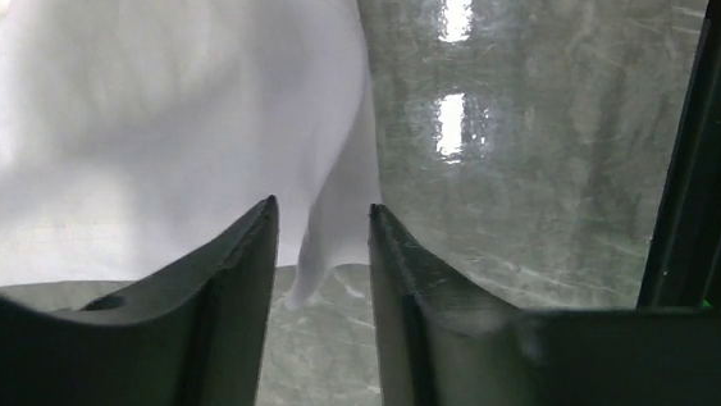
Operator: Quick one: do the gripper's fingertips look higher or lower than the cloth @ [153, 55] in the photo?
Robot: lower
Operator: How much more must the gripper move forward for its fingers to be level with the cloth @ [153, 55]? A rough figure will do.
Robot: 3 cm
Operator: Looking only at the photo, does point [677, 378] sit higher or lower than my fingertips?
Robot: lower
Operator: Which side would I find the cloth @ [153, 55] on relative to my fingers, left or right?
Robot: left
